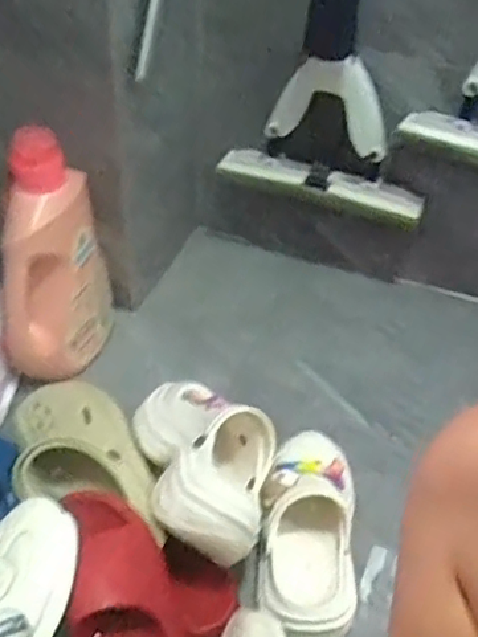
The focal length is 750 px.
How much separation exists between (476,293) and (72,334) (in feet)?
2.103

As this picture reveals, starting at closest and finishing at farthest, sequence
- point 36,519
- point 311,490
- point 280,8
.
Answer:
point 36,519
point 311,490
point 280,8

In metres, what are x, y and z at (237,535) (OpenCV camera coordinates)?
(-0.001, 0.210, 0.714)

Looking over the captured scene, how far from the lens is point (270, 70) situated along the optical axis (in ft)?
3.654

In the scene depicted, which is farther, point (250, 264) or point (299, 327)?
point (250, 264)

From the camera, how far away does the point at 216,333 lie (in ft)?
3.801

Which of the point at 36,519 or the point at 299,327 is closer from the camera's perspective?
the point at 36,519

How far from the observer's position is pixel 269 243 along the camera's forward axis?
51.40 inches

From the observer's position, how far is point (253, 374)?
108.5 cm

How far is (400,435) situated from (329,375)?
134mm

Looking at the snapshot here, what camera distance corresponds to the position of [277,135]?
1165mm

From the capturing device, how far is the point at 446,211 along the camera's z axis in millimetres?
1093

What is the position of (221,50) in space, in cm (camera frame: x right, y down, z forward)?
(-2.5, -39.3, 113.8)

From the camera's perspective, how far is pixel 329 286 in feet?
4.065

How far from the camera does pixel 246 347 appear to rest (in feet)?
3.728

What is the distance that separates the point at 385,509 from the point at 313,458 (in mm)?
141

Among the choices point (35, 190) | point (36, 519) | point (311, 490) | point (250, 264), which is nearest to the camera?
point (36, 519)

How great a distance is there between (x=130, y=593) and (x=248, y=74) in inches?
30.32

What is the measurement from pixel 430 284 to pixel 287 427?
1.200 ft

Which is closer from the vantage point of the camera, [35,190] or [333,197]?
[35,190]

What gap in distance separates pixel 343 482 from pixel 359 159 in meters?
0.512

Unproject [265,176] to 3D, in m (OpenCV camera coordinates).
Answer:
(0.041, -0.216, 1.168)

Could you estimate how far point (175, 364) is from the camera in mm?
1098
